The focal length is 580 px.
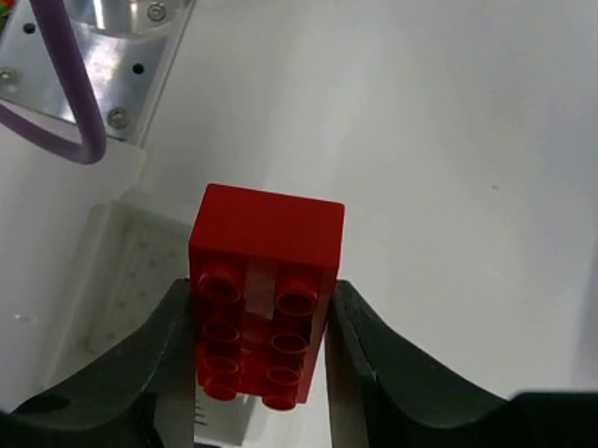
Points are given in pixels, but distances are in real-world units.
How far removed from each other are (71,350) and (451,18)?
0.972ft

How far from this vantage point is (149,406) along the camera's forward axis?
0.077 m

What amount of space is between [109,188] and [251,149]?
82 mm

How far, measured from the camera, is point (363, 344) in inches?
4.05

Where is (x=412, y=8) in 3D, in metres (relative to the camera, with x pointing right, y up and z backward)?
(0.070, 0.134, -0.356)

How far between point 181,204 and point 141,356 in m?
0.227

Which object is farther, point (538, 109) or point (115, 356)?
point (538, 109)

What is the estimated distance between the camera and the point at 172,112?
1.046 feet

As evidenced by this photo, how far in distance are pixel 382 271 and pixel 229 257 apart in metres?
0.230

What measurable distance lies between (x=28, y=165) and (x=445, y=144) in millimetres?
240

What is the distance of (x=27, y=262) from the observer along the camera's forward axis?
29.2cm

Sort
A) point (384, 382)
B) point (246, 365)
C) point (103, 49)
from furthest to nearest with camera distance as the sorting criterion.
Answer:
point (103, 49), point (246, 365), point (384, 382)

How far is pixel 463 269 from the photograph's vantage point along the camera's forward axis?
35.4 centimetres

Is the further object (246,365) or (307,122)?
(307,122)

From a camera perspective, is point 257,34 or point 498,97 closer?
point 257,34

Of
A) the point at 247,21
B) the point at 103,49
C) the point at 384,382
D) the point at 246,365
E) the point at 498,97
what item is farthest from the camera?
the point at 498,97

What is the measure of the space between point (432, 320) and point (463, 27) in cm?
18.4

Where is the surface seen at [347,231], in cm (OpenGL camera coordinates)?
(2.8, -0.4, -33.8)

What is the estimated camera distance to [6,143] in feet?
0.963

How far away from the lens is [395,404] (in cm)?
7.4

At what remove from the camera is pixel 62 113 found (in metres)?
0.292

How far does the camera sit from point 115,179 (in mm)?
304

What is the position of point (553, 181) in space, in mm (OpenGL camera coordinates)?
(161, 27, -373)
